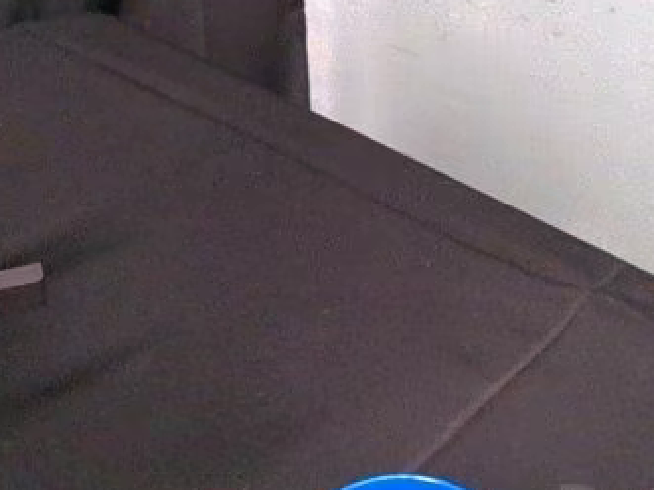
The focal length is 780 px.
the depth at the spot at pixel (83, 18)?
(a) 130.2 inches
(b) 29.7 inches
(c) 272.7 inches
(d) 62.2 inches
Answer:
(b) 29.7 inches
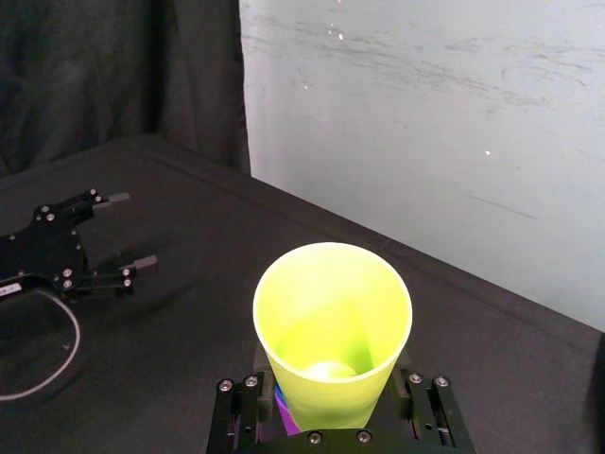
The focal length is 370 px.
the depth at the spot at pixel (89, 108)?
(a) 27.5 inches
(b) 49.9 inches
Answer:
(a) 27.5 inches
